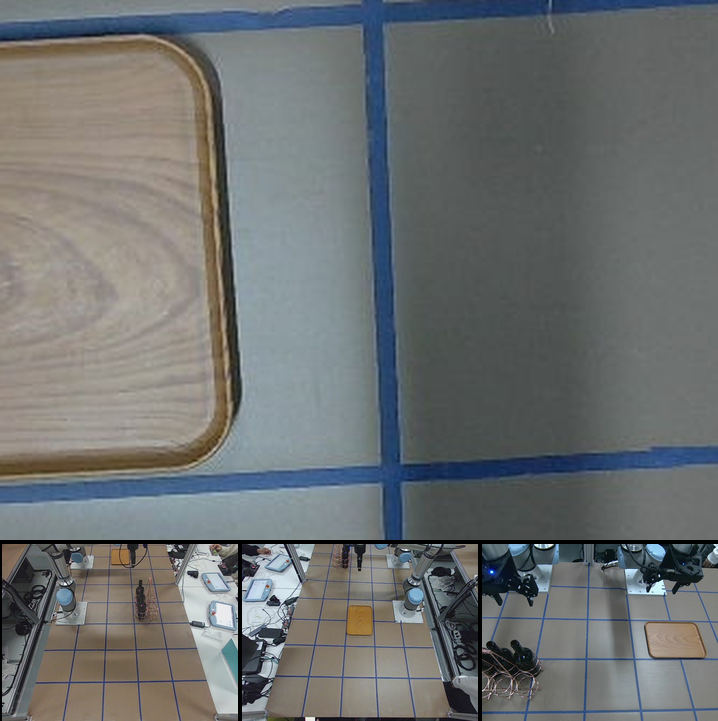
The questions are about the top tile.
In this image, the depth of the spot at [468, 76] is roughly 499 millimeters.
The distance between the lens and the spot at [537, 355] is 530 millimeters.
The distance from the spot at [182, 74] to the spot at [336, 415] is 194 millimeters.
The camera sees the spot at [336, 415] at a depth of 533 millimeters.
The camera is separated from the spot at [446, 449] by 539 millimeters.
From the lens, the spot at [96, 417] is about 528 millimeters away.
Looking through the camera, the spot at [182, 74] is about 493 millimeters away.
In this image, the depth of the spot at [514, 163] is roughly 508 millimeters.
